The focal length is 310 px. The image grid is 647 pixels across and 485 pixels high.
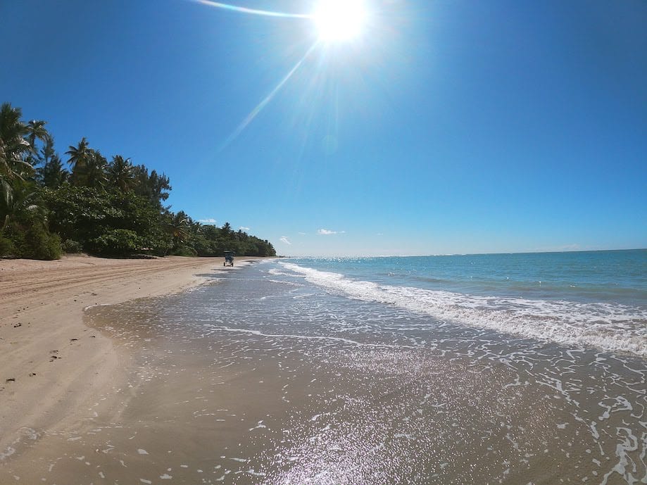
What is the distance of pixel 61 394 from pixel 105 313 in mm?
5711

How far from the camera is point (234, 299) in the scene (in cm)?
1258

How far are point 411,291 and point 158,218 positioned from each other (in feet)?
125

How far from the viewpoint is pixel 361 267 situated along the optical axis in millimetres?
52656

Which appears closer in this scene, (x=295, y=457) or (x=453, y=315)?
(x=295, y=457)

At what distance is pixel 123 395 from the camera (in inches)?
152

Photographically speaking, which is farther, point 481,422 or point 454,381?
point 454,381

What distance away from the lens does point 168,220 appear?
60219 mm

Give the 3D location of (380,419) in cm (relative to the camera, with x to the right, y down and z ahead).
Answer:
(62, 192, 339)

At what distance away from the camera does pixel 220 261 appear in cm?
6006

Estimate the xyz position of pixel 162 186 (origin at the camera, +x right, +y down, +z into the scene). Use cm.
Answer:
(-3436, -1185, 6662)

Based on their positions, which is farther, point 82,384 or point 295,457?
point 82,384

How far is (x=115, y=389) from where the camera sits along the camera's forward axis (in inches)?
158

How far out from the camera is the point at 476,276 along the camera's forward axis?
28.1 meters

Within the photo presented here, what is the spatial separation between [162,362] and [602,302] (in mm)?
15258

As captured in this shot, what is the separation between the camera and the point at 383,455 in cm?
280

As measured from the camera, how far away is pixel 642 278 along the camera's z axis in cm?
2209

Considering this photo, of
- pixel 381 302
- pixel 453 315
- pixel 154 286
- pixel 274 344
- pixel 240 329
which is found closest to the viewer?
pixel 274 344

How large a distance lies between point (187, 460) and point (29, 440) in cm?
150

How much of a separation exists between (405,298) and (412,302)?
1190 mm

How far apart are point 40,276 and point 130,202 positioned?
78.8 ft

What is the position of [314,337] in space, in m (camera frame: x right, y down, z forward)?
(-0.20, 2.12, 6.96)

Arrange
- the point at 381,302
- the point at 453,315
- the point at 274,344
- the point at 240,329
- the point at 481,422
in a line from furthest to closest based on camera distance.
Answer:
the point at 381,302 > the point at 453,315 > the point at 240,329 > the point at 274,344 > the point at 481,422
